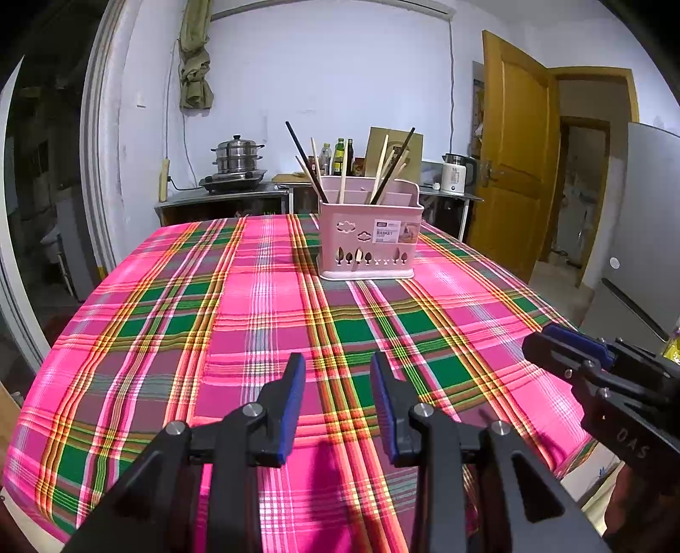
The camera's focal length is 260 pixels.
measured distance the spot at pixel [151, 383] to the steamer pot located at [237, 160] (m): 1.348
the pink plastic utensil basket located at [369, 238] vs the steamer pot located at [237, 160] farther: steamer pot
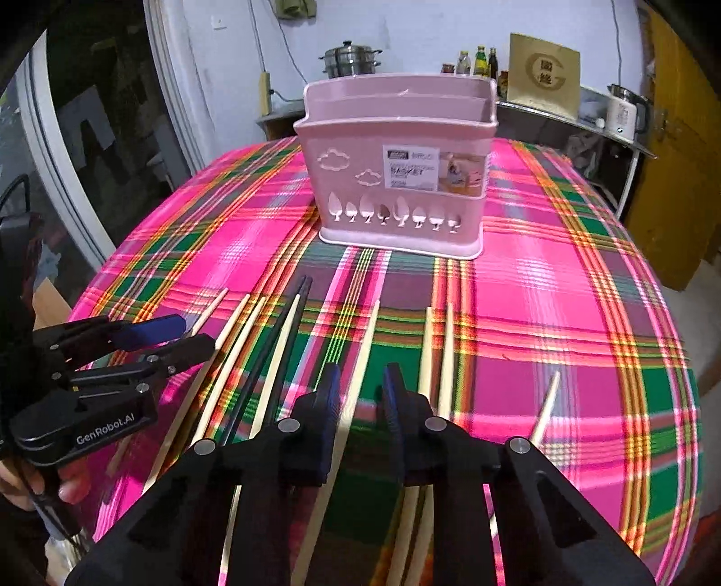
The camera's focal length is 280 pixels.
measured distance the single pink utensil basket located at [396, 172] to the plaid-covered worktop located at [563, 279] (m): 0.160
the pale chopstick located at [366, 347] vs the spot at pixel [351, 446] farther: pale chopstick located at [366, 347]
